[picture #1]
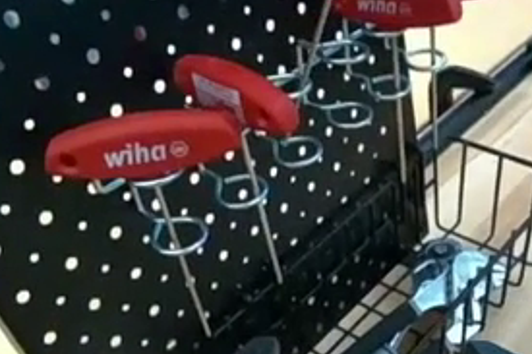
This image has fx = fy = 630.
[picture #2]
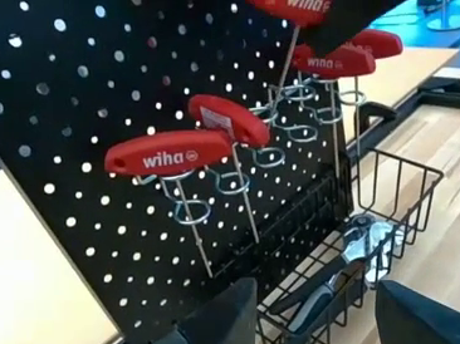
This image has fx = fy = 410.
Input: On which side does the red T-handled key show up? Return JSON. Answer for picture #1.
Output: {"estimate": "right"}
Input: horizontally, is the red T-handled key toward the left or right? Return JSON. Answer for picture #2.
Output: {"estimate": "right"}
